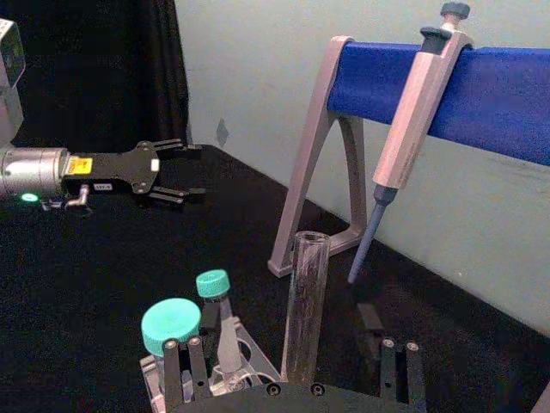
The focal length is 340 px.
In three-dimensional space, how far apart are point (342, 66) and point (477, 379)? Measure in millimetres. My estimate is 319 mm.
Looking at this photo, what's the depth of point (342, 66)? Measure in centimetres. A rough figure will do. 34 cm.
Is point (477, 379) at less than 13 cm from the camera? No
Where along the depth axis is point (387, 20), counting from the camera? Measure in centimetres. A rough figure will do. About 41 cm from the camera.
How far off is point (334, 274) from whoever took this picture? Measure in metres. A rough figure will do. Around 0.43 m.
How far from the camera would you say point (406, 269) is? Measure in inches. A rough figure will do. 17 in.
